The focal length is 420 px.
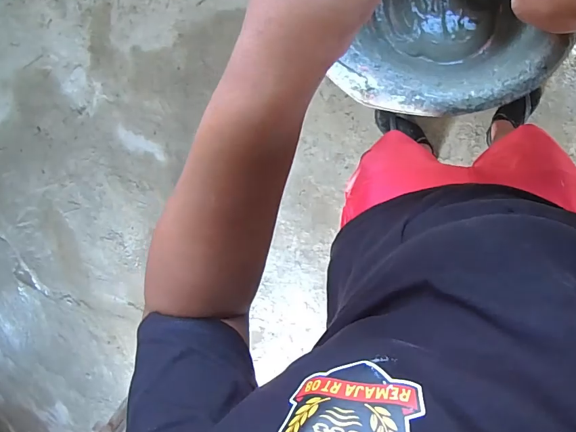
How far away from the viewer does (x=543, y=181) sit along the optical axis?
489 mm

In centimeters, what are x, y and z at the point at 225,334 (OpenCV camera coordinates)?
(-5.1, 8.8, 30.9)

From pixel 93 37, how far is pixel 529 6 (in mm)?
1568

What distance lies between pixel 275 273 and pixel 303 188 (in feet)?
1.097

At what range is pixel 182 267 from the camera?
0.281 m

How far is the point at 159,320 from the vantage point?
30.3 cm

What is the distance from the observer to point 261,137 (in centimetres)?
20.2

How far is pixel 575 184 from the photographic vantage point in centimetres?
49.0

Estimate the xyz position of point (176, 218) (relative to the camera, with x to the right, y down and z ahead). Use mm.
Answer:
(-74, 1, 268)

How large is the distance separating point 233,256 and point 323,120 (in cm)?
107.0

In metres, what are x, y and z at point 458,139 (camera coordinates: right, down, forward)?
(0.521, -0.239, 1.200)

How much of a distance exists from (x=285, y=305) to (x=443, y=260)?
1.302 meters

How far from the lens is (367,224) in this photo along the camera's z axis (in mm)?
478

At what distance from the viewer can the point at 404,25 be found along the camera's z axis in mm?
497

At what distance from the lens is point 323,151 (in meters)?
1.325

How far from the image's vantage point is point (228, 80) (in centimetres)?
19.9
